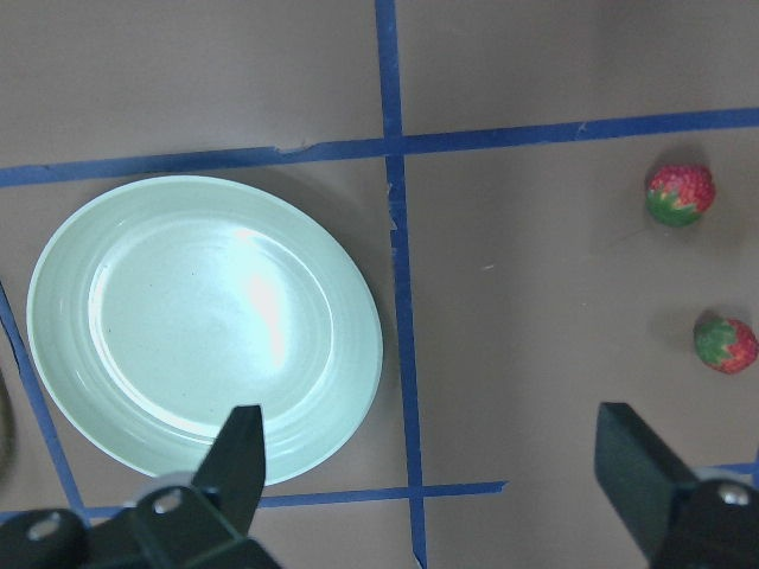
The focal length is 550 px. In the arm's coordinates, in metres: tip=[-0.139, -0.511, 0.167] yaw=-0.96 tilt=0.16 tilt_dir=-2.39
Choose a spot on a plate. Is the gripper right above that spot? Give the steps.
Plate: at (191, 296)
Going straight down, the gripper lands at: (408, 246)
Offset right in the image ~ -0.126 m
Offset up in the image ~ -0.027 m
Image right, in the arm's axes = (cos(yaw), sin(yaw)) = (cos(-0.96), sin(-0.96)) = (0.574, -0.819)
Image up, in the arm's axes = (-sin(yaw), cos(yaw)) = (0.819, 0.574)
Move = offset right * image right + offset up * image up = -0.126 * (0.574, -0.819) + (-0.027) * (0.819, 0.574) = (-0.094, 0.088) m
Target = tip + move = (-0.139, -0.511) + (-0.094, 0.088) = (-0.233, -0.423) m
Length of the move = sqrt((-0.094)**2 + 0.088**2) = 0.129 m
Lined up (within 0.02 m)? 0.129 >= 0.02, so no
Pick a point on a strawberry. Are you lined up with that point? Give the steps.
Strawberry: at (681, 192)
Going straight down, the gripper lands at: (408, 246)
Offset right in the image ~ 0.136 m
Offset up in the image ~ 0.034 m
Image right, in the arm's axes = (cos(yaw), sin(yaw)) = (cos(-0.96), sin(-0.96)) = (0.574, -0.819)
Image up, in the arm's axes = (-sin(yaw), cos(yaw)) = (0.819, 0.574)
Move = offset right * image right + offset up * image up = 0.136 * (0.574, -0.819) + 0.034 * (0.819, 0.574) = (0.106, -0.092) m
Target = tip + move = (-0.139, -0.511) + (0.106, -0.092) = (-0.033, -0.603) m
Length of the move = sqrt(0.106**2 + (-0.092)**2) = 0.140 m
Lined up (within 0.02 m)? 0.140 >= 0.02, so no
